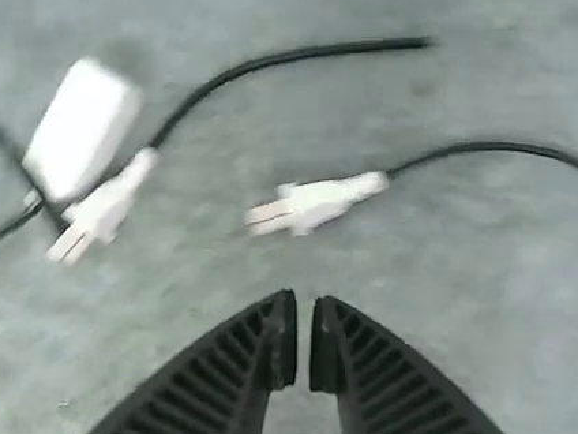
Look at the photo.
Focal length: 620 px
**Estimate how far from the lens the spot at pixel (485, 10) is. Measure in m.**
About 0.243 metres.

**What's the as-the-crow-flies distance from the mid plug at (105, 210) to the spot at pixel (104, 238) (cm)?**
My estimate is 2.1 centimetres.

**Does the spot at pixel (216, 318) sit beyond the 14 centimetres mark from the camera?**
Yes

